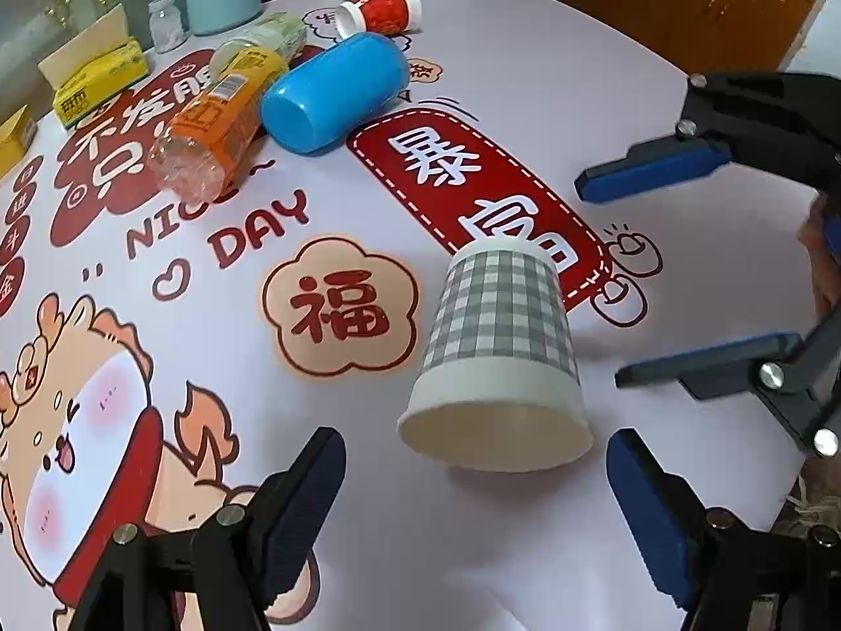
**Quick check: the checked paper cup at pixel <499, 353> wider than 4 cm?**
Yes

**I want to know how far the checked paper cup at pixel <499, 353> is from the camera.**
12.8 cm

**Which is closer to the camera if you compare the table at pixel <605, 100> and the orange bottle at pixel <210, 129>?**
The orange bottle

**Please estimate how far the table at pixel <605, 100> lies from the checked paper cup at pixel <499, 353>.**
36.2 cm

